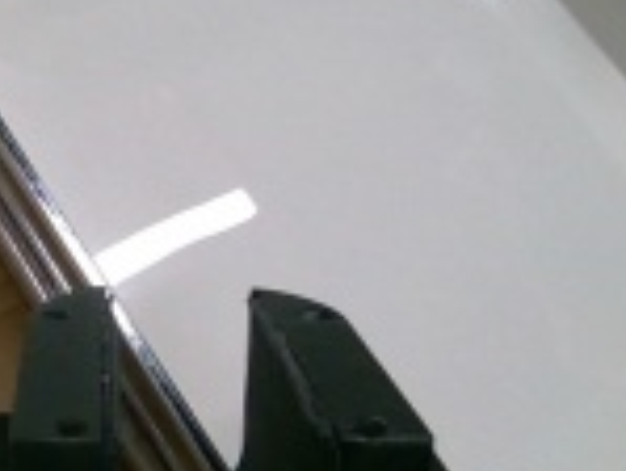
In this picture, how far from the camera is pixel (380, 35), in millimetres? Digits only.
195

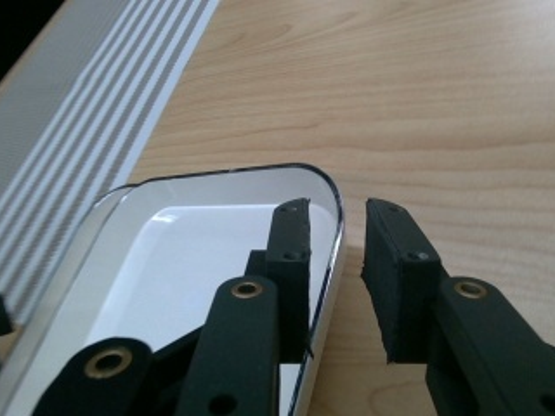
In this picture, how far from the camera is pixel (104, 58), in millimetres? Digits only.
392

